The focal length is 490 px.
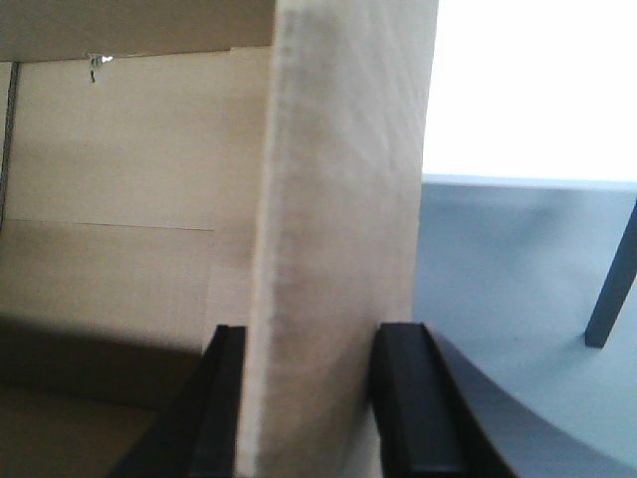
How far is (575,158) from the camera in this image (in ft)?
1.588

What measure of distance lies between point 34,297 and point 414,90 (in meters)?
0.357

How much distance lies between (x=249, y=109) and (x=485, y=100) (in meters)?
0.275

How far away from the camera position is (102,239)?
0.380 meters

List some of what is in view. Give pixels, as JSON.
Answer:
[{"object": "dark table leg", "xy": [612, 289]}]

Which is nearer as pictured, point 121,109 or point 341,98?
point 341,98

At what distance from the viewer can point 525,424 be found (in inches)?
2.89

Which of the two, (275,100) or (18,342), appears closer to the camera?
(275,100)

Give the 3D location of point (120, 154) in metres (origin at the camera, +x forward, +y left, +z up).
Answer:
(0.377, 0.150, 0.052)

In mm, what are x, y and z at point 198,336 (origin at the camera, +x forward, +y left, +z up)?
(348, 84, -80)

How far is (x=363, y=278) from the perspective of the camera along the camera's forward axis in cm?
10.6

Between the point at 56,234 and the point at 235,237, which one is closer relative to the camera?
the point at 235,237

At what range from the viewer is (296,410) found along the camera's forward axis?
0.244ft

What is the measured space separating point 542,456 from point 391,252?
82 millimetres

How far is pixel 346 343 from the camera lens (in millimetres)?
90

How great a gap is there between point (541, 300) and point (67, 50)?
42.42 inches

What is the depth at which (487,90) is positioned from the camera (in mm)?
505

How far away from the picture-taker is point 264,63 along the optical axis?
0.343m
